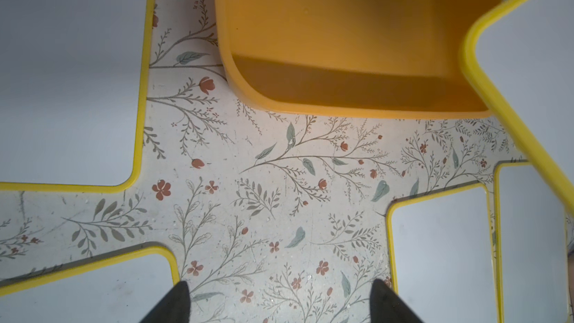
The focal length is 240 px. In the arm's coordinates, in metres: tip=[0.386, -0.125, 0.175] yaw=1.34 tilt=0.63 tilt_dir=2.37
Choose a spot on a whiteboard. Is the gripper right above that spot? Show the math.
Whiteboard: at (439, 238)
Going straight down, the gripper lands at: (224, 220)
Offset right in the picture ≈ 0.315 m
Offset up in the picture ≈ -0.045 m
Picture right, in the arm's axes = (cos(yaw), sin(yaw)) = (cos(1.34), sin(1.34)) = (0.229, 0.973)
Picture up, in the arm's axes = (-sin(yaw), cos(yaw)) = (-0.973, 0.229)
Move = offset right × picture right + offset up × picture up = 0.315 × (0.229, 0.973) + (-0.045) × (-0.973, 0.229) = (0.116, 0.296) m
Target = tip + move = (0.386, -0.125) + (0.116, 0.296) = (0.502, 0.171) m
Distance to move = √(0.116² + 0.296²) = 0.318 m
Lined up (within 0.02 m)? 0.318 ≥ 0.02, so no
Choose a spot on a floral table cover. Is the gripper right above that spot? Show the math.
Floral table cover: at (263, 193)
Going straight down, the gripper lands at: (224, 220)
Offset right in the picture ≈ 0.041 m
Offset up in the picture ≈ 0.025 m
Picture right, in the arm's axes = (cos(yaw), sin(yaw)) = (cos(1.34), sin(1.34)) = (0.229, 0.973)
Picture up, in the arm's axes = (-sin(yaw), cos(yaw)) = (-0.973, 0.229)
Move = offset right × picture right + offset up × picture up = 0.041 × (0.229, 0.973) + 0.025 × (-0.973, 0.229) = (-0.015, 0.046) m
Target = tip + move = (0.386, -0.125) + (-0.015, 0.046) = (0.371, -0.079) m
Distance to move = √((-0.015)² + 0.046²) = 0.048 m
Lined up (within 0.02 m)? 0.048 ≥ 0.02, so no
